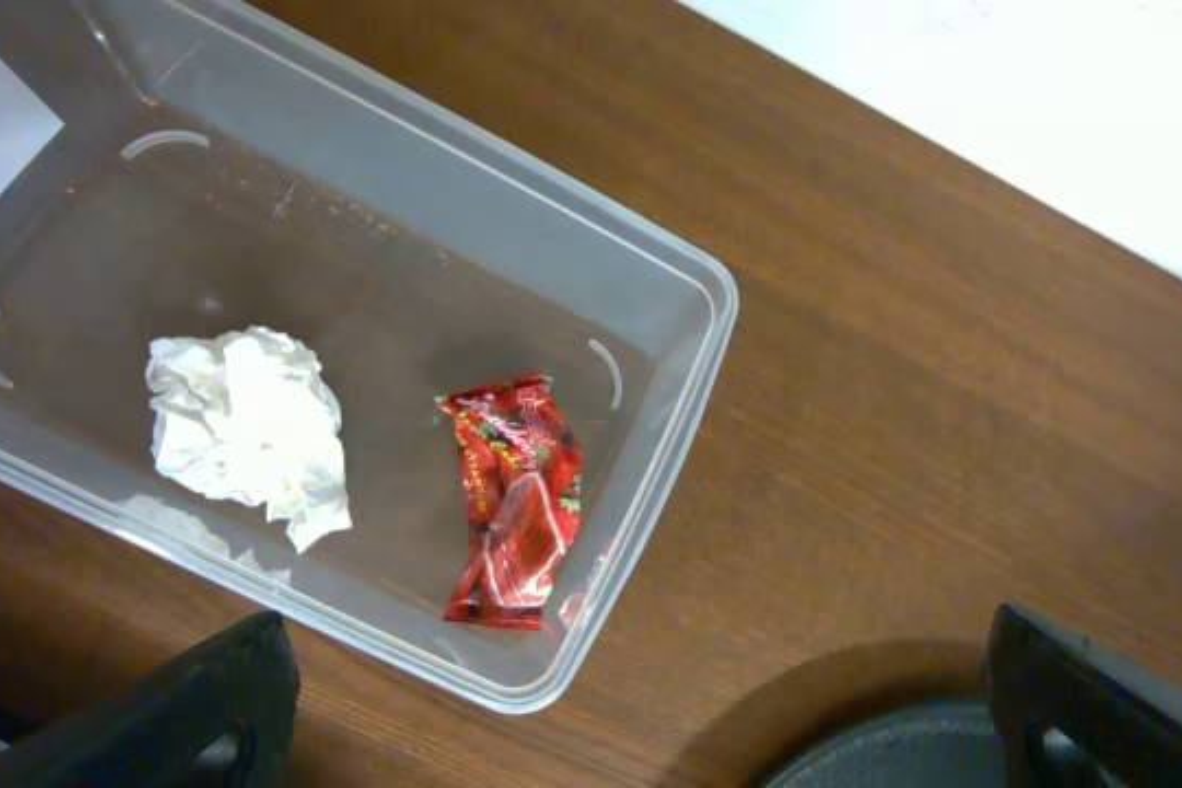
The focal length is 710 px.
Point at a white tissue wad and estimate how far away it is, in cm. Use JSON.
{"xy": [246, 445], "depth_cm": 29.7}
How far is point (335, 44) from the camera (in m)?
0.387
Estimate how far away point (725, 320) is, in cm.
28.1
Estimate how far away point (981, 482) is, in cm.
40.2
